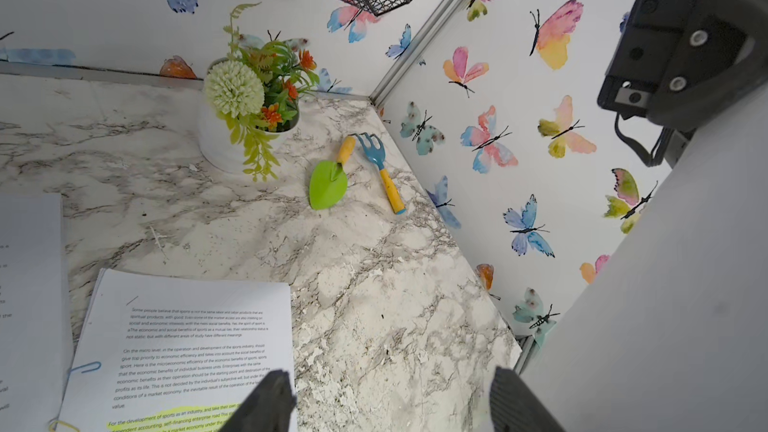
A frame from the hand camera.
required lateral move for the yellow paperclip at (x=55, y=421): left
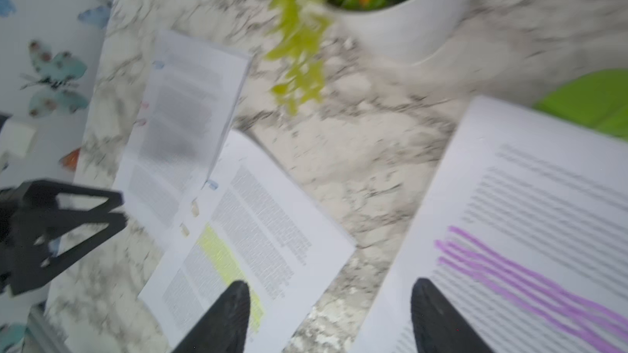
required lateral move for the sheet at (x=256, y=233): left
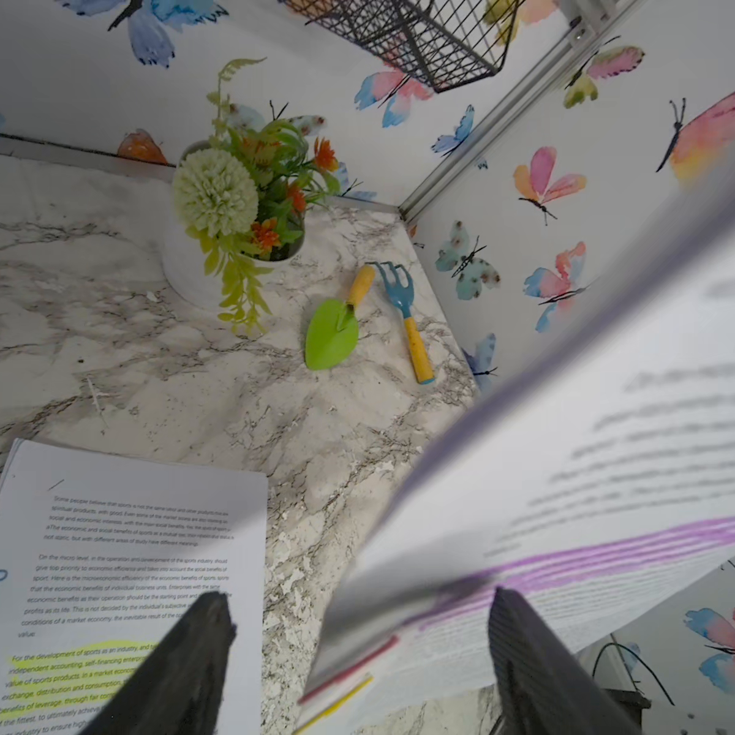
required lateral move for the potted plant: left
